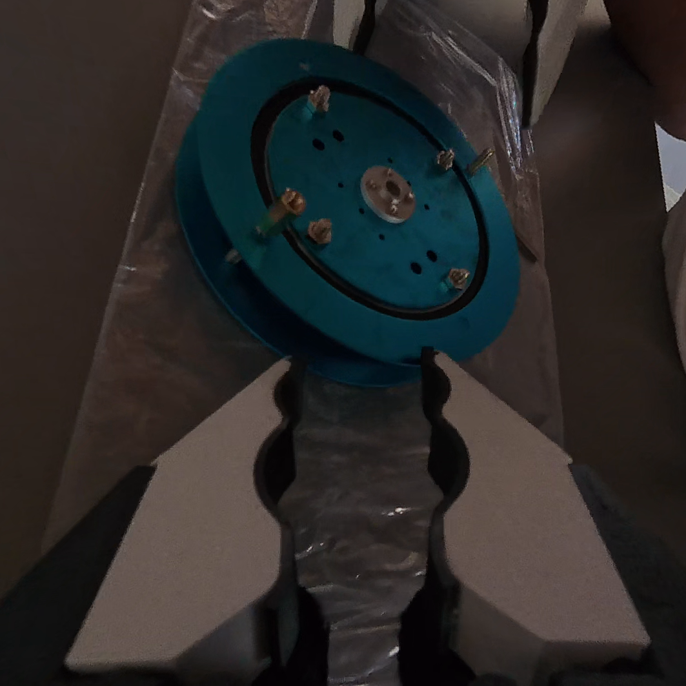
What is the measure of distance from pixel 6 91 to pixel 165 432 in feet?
0.342

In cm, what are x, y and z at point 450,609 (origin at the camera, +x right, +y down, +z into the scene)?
(1.5, 3.7, 6.7)

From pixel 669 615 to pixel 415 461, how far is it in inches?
4.37

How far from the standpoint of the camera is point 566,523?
0.077 m

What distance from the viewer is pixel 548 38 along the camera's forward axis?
202 mm

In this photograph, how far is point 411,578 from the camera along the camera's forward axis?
152 millimetres

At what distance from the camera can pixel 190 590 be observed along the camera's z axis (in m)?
0.068

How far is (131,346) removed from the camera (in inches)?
5.66

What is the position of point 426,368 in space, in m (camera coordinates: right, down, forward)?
(0.022, 0.008, 0.132)

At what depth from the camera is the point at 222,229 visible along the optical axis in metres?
0.144

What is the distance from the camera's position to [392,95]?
201mm

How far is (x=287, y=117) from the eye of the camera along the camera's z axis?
17.0 centimetres

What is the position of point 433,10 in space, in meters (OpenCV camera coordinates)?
(0.050, -0.170, 0.294)

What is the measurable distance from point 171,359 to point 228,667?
0.098 meters

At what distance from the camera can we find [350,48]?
0.216 meters
